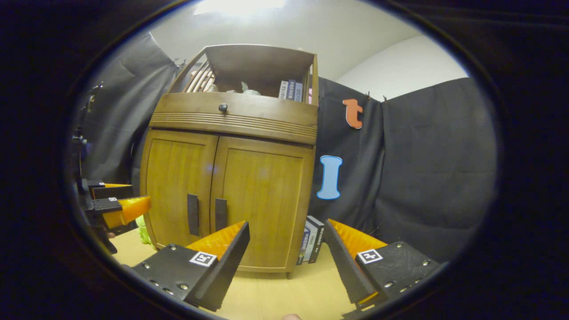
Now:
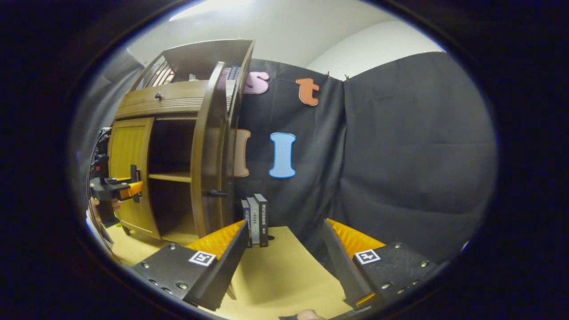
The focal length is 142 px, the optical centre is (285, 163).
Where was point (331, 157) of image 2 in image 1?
[371, 179]
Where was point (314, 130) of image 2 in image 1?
[358, 153]
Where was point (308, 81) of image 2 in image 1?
[353, 102]
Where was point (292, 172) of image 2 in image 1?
[337, 194]
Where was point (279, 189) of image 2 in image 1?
[325, 210]
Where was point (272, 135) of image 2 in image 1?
[322, 157]
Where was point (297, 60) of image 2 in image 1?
[328, 73]
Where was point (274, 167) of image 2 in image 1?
[322, 189]
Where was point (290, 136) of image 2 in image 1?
[338, 159]
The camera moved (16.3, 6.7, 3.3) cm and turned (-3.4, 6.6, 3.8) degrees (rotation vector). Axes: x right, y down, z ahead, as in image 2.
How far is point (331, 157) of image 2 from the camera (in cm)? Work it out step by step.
Same point in image 1: (371, 179)
Lens distortion: too large to triangulate
Estimated depth ≈ 70.7 cm
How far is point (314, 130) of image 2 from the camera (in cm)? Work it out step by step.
Same point in image 1: (358, 153)
Lens distortion: too large to triangulate
Estimated depth ≈ 70.3 cm
